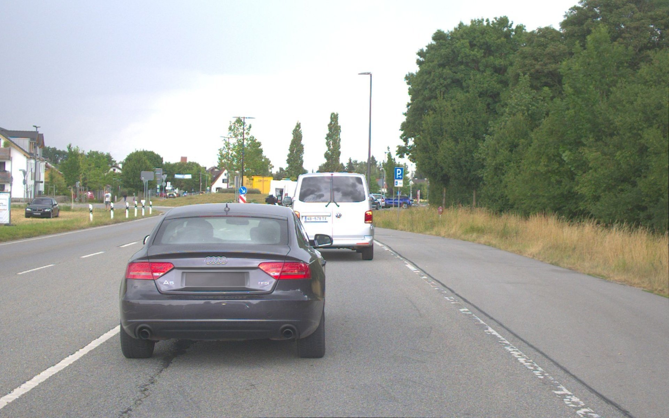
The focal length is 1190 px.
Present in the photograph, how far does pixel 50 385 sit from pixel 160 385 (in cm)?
87

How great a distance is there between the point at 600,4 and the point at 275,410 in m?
58.2

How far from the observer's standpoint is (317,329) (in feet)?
32.5

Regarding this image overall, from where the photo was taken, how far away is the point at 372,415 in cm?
824

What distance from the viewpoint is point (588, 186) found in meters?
41.4

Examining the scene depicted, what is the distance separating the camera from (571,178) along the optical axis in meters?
42.8

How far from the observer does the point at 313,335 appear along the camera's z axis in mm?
9985

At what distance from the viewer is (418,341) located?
12194 millimetres

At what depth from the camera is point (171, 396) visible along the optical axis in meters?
8.94

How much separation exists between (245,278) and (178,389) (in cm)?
113

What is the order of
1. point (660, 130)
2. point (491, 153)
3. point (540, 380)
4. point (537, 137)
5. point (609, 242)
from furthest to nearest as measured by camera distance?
point (491, 153) → point (537, 137) → point (660, 130) → point (609, 242) → point (540, 380)

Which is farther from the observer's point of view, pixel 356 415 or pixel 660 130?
pixel 660 130

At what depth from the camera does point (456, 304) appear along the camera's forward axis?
53.8 feet

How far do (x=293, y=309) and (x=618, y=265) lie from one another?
17952 mm

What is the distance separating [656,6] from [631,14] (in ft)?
7.52

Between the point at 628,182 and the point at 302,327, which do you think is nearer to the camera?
the point at 302,327

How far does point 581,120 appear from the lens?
140 ft

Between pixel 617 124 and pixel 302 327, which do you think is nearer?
pixel 302 327

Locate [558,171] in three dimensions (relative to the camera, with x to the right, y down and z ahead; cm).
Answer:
(839, -124, 4431)

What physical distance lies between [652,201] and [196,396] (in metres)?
31.4

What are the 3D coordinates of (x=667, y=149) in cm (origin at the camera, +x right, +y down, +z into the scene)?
(975, -158, 3472)

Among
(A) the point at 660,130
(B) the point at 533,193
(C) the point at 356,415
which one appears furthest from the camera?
(B) the point at 533,193

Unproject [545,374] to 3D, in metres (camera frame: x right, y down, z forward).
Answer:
(1.80, 1.42, 10.05)
